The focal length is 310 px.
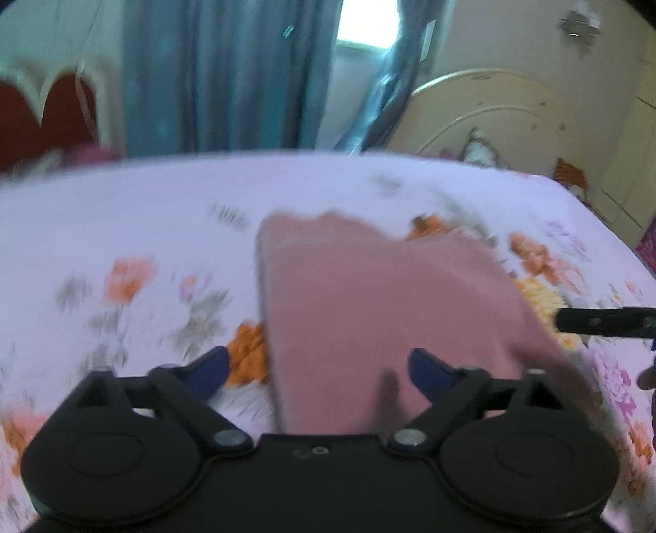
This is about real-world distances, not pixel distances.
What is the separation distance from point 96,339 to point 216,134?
44.36 inches

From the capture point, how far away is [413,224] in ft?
1.176

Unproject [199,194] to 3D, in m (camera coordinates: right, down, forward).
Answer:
(-0.145, -0.104, 0.336)

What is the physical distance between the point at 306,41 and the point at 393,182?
865mm

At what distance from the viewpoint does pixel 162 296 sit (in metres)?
0.226

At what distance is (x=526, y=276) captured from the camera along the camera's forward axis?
331 mm

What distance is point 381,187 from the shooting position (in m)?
0.409

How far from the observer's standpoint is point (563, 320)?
0.714ft

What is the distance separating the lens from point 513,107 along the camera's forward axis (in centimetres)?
117.3

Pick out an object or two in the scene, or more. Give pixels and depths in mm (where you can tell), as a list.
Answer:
- bed (123, 212): 294 mm
- pink garment (381, 312)

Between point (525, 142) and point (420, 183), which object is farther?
point (525, 142)

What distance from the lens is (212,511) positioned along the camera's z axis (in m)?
0.040

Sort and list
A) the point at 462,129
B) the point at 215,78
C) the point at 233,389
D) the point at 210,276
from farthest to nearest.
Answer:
the point at 462,129, the point at 215,78, the point at 210,276, the point at 233,389

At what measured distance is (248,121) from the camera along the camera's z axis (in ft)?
3.516

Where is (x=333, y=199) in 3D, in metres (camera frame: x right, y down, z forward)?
(0.015, -0.101, 0.366)

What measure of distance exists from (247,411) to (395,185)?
0.364 metres

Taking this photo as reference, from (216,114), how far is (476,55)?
1234 millimetres

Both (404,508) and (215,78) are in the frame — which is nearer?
(404,508)
